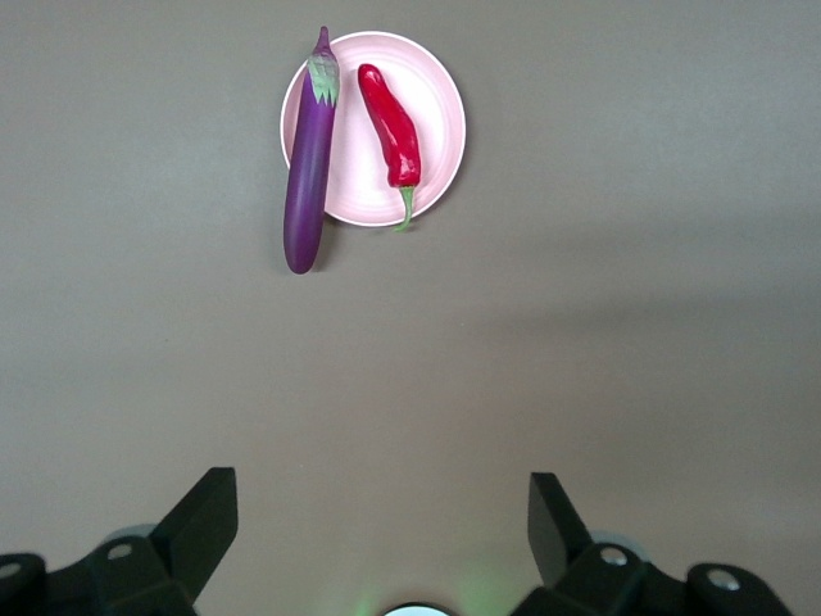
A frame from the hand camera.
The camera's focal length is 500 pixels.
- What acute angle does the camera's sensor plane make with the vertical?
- 77°
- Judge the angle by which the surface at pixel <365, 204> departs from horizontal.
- 22°
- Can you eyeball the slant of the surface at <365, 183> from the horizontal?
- 2°
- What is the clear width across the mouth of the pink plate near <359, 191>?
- 7.3 inches
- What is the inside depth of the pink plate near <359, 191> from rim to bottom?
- 0.9 inches
